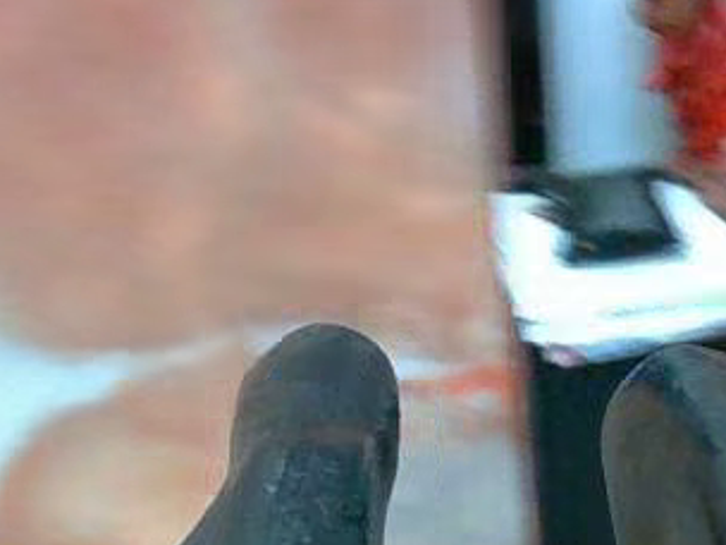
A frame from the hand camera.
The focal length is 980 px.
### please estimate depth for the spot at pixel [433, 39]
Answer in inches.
5.7 in

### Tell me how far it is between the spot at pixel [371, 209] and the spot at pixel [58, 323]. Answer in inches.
2.0 in

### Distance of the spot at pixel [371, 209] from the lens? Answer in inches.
5.9 in

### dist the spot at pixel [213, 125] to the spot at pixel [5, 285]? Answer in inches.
1.5 in

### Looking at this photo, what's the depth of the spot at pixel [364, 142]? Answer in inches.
5.8 in

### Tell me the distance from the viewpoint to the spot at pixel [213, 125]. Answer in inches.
5.7 in

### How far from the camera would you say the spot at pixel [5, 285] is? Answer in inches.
5.8 in

